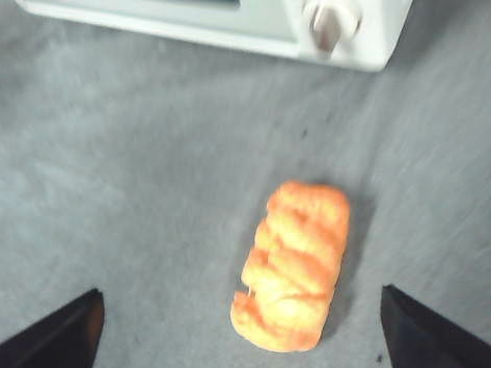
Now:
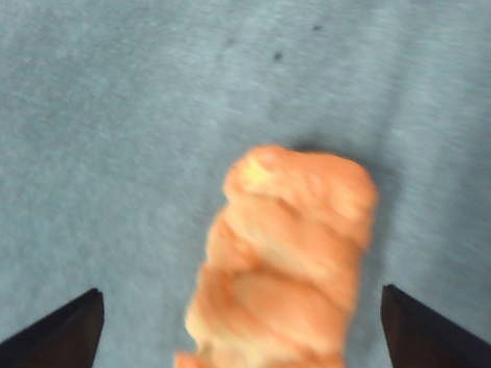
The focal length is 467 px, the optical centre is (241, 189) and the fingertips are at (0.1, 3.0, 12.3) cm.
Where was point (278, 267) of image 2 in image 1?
[292, 247]
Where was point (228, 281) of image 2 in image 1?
[265, 255]
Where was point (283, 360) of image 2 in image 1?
[292, 294]
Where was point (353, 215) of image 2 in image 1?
[334, 220]
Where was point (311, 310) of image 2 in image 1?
[308, 268]
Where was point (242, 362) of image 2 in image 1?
[270, 295]
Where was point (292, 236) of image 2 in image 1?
[300, 230]
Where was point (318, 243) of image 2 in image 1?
[314, 234]
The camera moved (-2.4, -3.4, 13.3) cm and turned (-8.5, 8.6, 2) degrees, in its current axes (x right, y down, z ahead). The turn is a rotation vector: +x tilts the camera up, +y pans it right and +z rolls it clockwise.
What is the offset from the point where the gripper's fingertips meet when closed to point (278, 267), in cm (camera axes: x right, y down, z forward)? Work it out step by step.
Match in image 1: (292, 247)
Lens distortion: small
With the camera's turn undone = (292, 247) rotated by (8.5, -8.6, -2) degrees = (222, 177)
Disparity in y = 177 - 267 = -90 px
Pixels from centre = 177 - 189 = -12 px
Depth = (focal length × move down - pixels from centre × move ahead) / disparity = (467 × (-3.4) - (-12) × 13.3) / (-90) = (-1587.8 - (-159.6)) / (-90) = -1428.2 / (-90) = 15.9 cm
Right of the camera = (x - centre x) × depth / focal length = (278 - 241) × 15.9 / 467 = 1.3 cm
Down from the camera = (y - centre y) × depth / focal length = (267 - 189) × 15.9 / 467 = 2.7 cm
From the fingertips = (right, down, depth) - fingertips = (1.3, 2.7, 15.9) - (0.1, 3.0, 12.3) = (1.2, -0.3, 3.6) cm
Is that point where the fingertips would close? no
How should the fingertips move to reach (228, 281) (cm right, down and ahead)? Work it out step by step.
Match in image 1: (265, 255)
Lens distortion: small
With the camera's turn undone = (265, 255) rotated by (8.5, -8.6, -2) degrees = (196, 186)
Disparity in y = 186 - 281 = -95 px
Pixels from centre = 186 - 189 = -3 px
Depth = (focal length × move down - pixels from centre × move ahead) / disparity = (467 × (-3.4) - (-3) × 13.3) / (-95) = (-1587.8 - (-39.9)) / (-95) = -1547.9 / (-95) = 16.3 cm
Right of the camera = (x - centre x) × depth / focal length = (228 - 241) × 16.3 / 467 = -0.5 cm
Down from the camera = (y - centre y) × depth / focal length = (281 - 189) × 16.3 / 467 = 3.2 cm
From the fingertips = (right, down, depth) - fingertips = (-0.5, 3.2, 16.3) - (0.1, 3.0, 12.3) = (-0.6, 0.2, 4.0) cm
Is that point where the fingertips would close? no
